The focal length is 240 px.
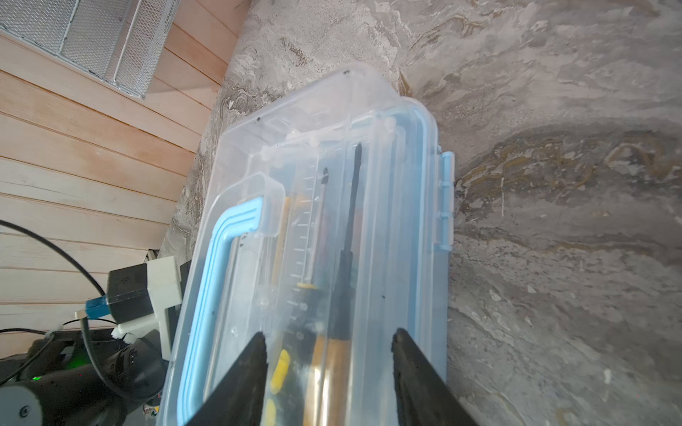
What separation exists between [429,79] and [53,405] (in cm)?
38.5

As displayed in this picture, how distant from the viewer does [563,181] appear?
0.146m

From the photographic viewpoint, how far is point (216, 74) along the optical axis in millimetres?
642

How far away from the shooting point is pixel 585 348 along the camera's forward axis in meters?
0.126

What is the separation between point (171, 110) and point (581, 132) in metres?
0.731

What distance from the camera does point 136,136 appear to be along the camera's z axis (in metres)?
0.567

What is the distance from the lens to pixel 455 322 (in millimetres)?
165

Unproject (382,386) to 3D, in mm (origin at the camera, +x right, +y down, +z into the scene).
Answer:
(21, 59, 85)

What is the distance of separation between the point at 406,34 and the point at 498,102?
0.128 meters

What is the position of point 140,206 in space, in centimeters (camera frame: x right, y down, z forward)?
(-47.4, -0.6, 61.6)

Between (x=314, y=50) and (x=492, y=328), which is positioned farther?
(x=314, y=50)

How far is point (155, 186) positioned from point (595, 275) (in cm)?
77.4

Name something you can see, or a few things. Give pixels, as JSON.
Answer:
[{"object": "black-shafted screwdriver", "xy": [348, 236]}]

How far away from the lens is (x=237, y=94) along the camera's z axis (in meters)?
0.507

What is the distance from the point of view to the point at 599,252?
131 mm

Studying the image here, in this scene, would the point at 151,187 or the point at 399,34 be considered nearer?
the point at 399,34

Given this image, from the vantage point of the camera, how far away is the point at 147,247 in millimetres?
657

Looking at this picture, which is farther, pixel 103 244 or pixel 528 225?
pixel 103 244
